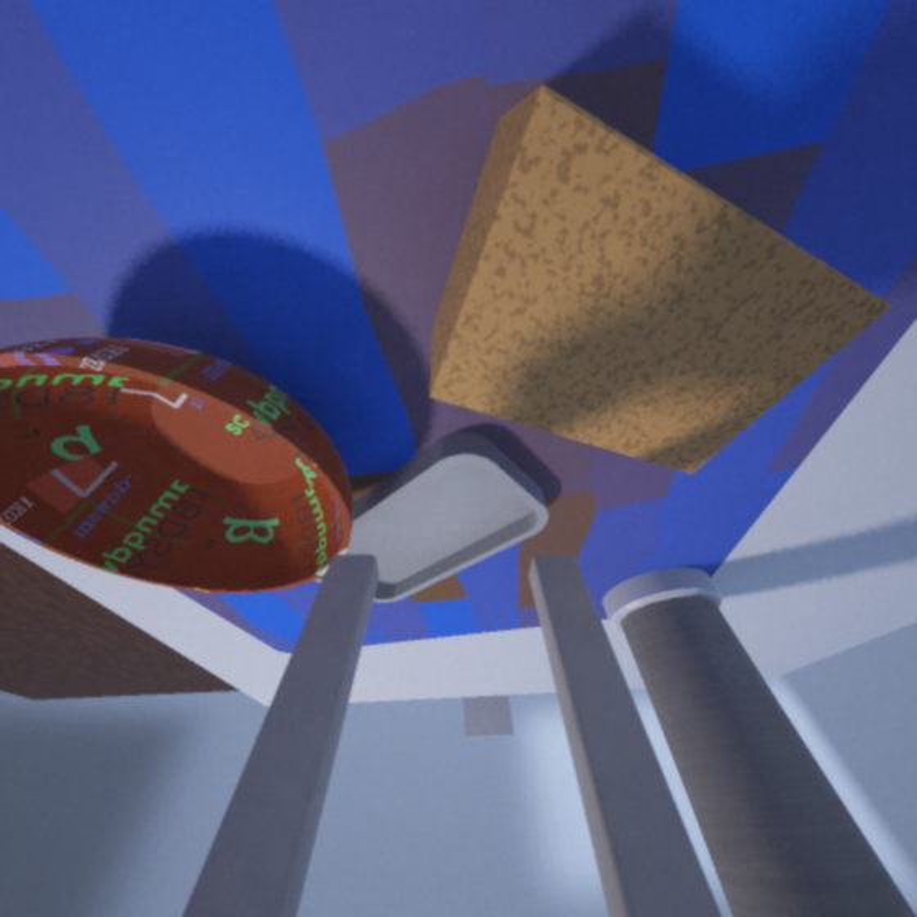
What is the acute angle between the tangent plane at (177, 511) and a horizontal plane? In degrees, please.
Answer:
53
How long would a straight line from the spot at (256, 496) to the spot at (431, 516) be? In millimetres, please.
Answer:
93
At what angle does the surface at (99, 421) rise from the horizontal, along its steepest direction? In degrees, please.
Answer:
47
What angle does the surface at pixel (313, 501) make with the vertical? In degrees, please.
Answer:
41
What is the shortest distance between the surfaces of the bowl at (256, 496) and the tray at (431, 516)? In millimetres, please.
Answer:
16
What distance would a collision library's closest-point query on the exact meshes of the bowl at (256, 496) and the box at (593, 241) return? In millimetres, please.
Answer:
43
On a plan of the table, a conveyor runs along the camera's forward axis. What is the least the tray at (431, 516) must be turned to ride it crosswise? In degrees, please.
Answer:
41
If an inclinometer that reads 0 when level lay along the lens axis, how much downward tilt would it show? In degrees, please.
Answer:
48
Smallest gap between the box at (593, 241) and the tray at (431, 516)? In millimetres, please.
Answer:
41
